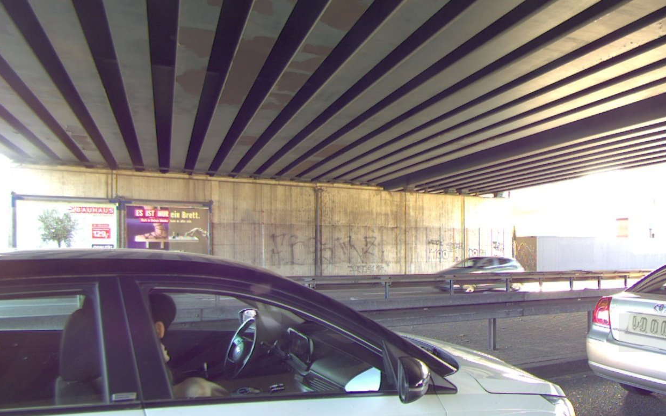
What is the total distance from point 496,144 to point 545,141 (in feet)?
11.4

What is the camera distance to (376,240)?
2929 centimetres

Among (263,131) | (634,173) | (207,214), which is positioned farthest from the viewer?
(634,173)

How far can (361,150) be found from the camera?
2260 centimetres

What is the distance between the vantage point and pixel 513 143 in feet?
70.0

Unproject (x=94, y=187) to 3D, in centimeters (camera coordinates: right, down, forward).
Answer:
(-1005, -81, 2352)

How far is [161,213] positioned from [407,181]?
13632 millimetres

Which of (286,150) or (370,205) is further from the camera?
(370,205)

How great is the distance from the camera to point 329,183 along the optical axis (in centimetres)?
2827

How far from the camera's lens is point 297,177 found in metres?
27.8

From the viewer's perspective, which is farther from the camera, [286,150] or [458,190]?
[458,190]

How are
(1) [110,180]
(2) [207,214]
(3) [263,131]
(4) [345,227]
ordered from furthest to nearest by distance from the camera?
1. (4) [345,227]
2. (2) [207,214]
3. (1) [110,180]
4. (3) [263,131]

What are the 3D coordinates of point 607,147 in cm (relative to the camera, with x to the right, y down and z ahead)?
(1078, -229, 2014)

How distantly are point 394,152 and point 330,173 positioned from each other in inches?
276

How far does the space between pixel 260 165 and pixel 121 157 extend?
21.8 ft

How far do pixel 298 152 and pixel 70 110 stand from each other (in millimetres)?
10468

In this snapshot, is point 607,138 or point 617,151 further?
point 617,151

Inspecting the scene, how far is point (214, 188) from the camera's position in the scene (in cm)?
2573

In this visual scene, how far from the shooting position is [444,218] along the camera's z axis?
103 feet

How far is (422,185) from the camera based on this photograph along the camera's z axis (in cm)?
3233

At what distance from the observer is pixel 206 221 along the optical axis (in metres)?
25.4

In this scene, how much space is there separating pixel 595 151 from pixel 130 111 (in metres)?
17.1

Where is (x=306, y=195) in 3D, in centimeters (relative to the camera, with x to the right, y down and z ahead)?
(-133, -59, 2766)
